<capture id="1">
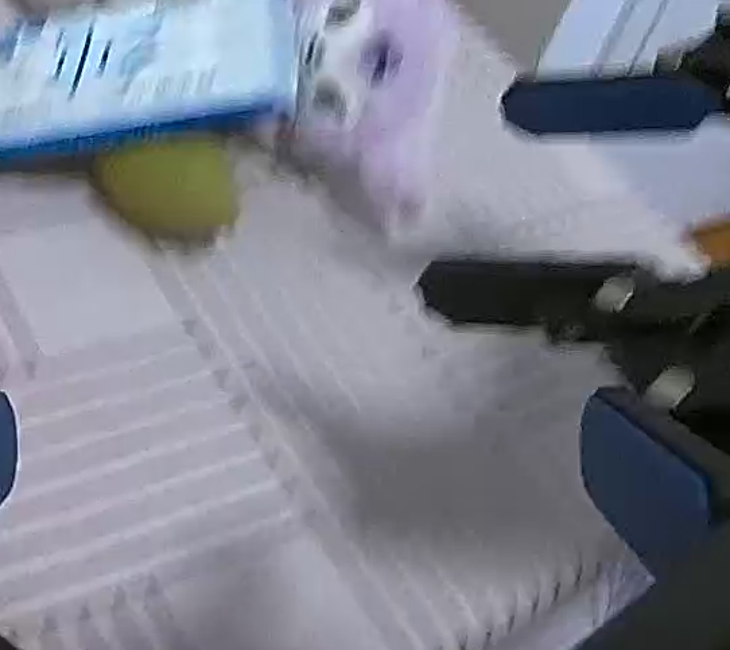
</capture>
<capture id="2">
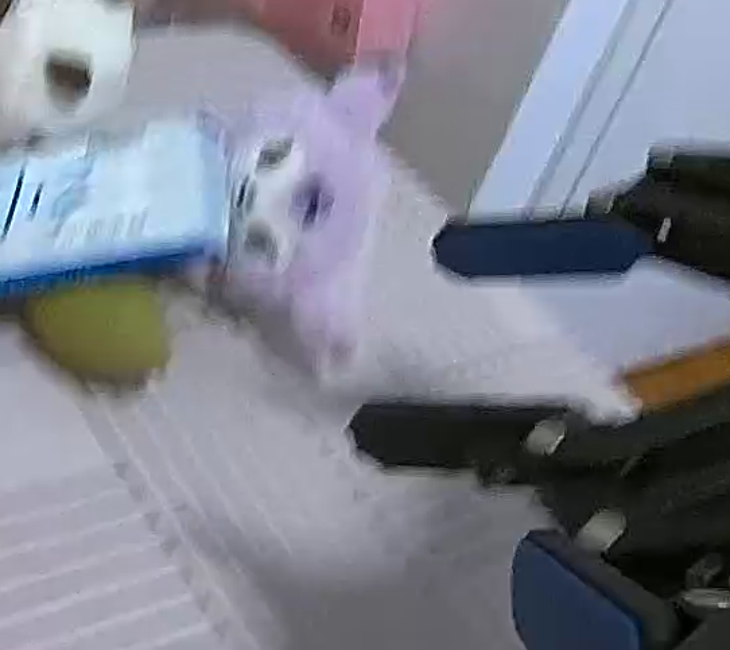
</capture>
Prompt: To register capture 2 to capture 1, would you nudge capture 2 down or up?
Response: up

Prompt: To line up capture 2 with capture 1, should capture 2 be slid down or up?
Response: up

